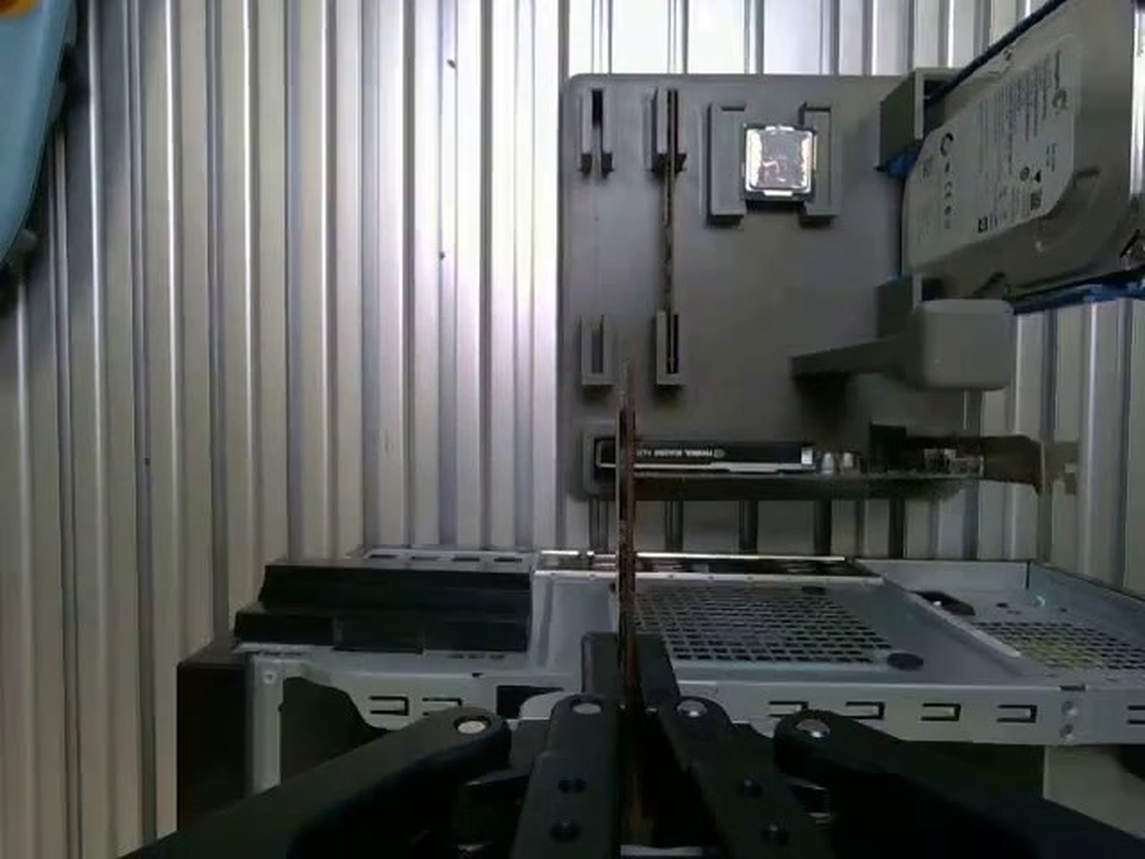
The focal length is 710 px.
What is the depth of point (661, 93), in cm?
33.1
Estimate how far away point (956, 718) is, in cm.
20.0
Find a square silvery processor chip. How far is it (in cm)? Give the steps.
Pixel: (777, 151)
Edge pixels: (779, 126), (779, 197)
Span in pixels = 197 - 126 = 71 px
True span ≈ 3.4 cm
Distance = focal length × true span / span in pixels = 710 × 3.4 / 71 = 34.0 cm
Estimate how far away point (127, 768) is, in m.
0.37
